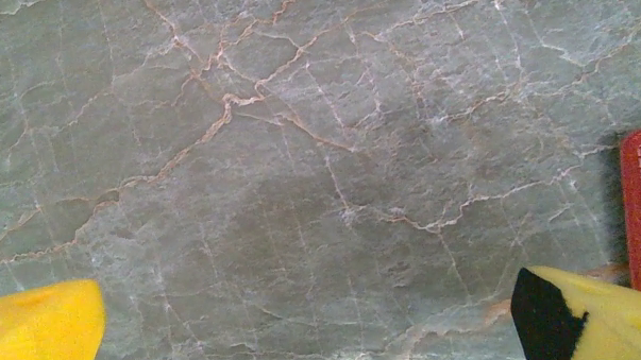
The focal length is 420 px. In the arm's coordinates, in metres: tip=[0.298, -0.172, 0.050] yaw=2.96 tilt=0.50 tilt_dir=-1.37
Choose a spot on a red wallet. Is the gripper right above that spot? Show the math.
Red wallet: pixel (633, 147)
Where the gripper would land: (332, 244)
Gap right in the image ≈ 0.082 m
Gap up in the image ≈ 0.030 m
Image right, in the arm's axes = (cos(yaw), sin(yaw)) = (cos(2.96), sin(2.96)) = (-0.984, 0.181)
Image up, in the arm's axes = (-sin(yaw), cos(yaw)) = (-0.181, -0.984)
Move = gap right × image right + gap up × image up = 0.082 × (-0.984, 0.181) + 0.030 × (-0.181, -0.984) = (-0.086, -0.015) m
Target = tip + move = (0.298, -0.172) + (-0.086, -0.015) = (0.212, -0.187) m
Distance to move = √((-0.086)² + (-0.015)²) = 0.087 m
Lined up (within 0.02 m)? 0.087 ≥ 0.02, so no
